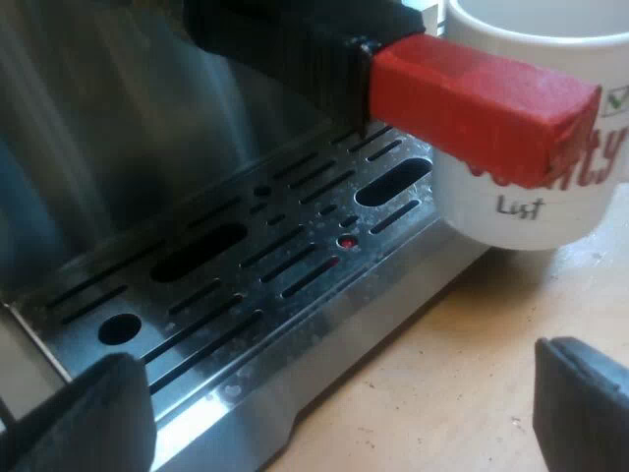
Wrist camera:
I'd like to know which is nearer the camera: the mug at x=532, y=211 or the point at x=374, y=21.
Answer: The point at x=374, y=21.
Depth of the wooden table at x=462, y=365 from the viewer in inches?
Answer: 12.1 inches.
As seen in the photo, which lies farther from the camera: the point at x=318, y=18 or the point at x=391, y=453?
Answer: The point at x=391, y=453.
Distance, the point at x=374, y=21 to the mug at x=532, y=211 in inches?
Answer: 5.8 inches.
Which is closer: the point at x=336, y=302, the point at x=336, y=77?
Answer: The point at x=336, y=77.
